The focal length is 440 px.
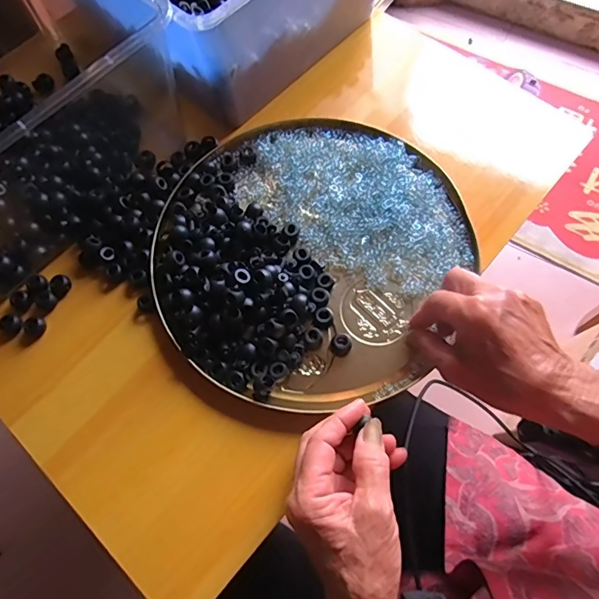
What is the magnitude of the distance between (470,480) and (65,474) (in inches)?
14.42

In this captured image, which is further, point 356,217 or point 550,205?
point 550,205

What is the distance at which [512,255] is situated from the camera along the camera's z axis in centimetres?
97.8

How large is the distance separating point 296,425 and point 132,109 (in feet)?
1.226

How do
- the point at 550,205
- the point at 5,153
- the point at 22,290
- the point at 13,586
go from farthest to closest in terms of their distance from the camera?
the point at 550,205, the point at 13,586, the point at 5,153, the point at 22,290

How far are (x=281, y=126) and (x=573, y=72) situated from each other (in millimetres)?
1060

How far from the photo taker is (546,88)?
114.8cm

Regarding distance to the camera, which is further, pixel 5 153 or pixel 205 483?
pixel 5 153

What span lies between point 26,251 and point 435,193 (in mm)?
392

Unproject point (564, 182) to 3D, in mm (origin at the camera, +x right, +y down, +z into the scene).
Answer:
(629, -278, 1037)

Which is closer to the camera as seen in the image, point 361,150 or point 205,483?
point 205,483

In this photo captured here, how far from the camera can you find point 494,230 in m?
0.426

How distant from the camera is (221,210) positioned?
0.405m

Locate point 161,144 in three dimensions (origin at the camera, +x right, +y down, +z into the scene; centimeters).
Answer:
(-14.5, -16.3, 45.7)

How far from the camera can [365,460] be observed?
292 mm

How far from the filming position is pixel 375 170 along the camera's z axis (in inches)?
16.92

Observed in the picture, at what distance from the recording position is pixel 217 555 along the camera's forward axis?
0.338m

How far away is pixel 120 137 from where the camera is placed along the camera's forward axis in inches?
18.05

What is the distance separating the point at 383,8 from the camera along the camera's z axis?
4.054 feet

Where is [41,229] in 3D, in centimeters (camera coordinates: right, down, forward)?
(-24.3, -6.6, 41.0)

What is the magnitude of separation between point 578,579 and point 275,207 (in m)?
0.393

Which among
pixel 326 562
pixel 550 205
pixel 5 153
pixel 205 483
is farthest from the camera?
pixel 550 205

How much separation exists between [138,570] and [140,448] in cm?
8.9
